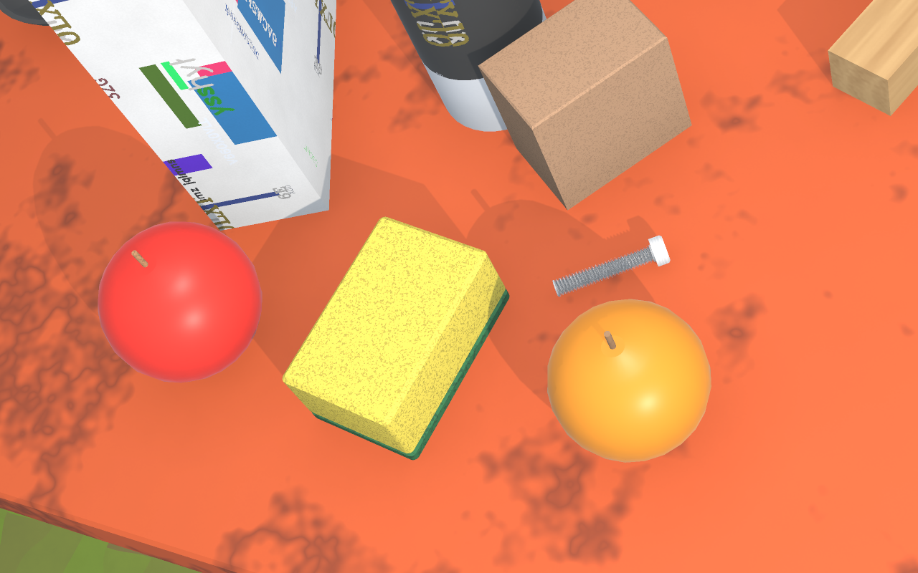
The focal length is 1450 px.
is the spot at [65, 531] behind the box located at [587, 94] depth-wise
True or false?
true
Tell me how far into the scene the spot at [124, 377] sits, measured from the camera.
approximately 67.4 cm
Is the sponge located at [398, 336] at less than 20 cm from the camera? True or false?
false
Give the depth of the bolt located at [614, 266] relative to the camera.
approximately 61.5 cm
In this picture, how far from the camera is the spot at [551, 102]?
approximately 59.7 cm
i need the depth for the spot at [351, 471]
approximately 61.4 cm
Find the depth of the spot at [368, 446].
approximately 61.7 cm
From the camera, how far is the spot at [564, 29]?
approximately 61.4 cm
